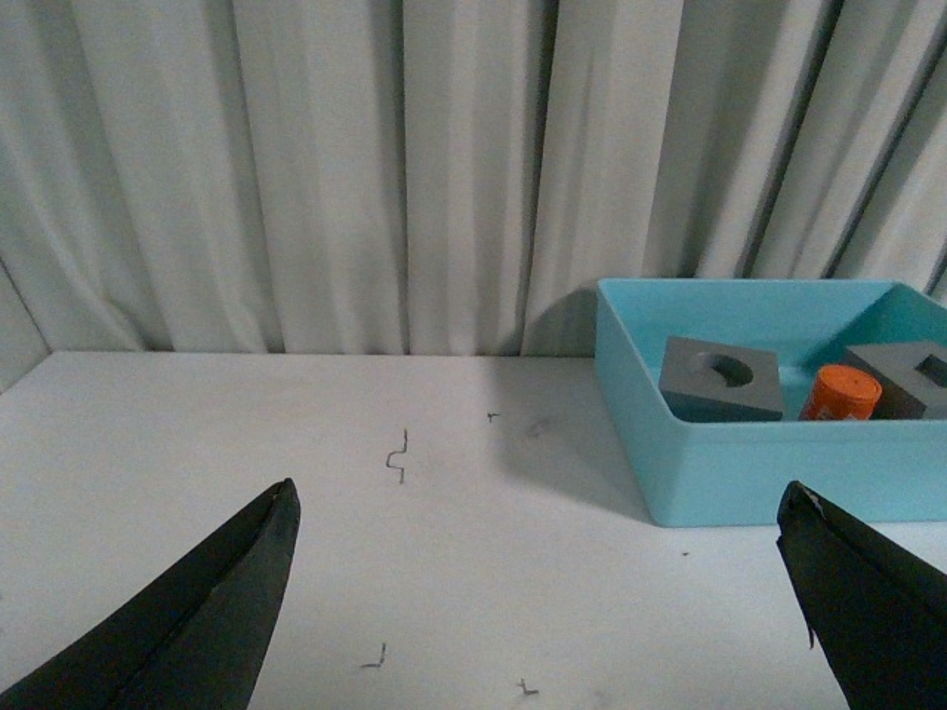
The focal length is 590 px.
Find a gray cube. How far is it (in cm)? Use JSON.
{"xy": [712, 380], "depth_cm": 45.3}
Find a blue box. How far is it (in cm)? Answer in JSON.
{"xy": [705, 474], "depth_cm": 39.9}
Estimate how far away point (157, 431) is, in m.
0.526
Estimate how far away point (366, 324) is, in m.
0.620
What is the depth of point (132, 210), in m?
0.534
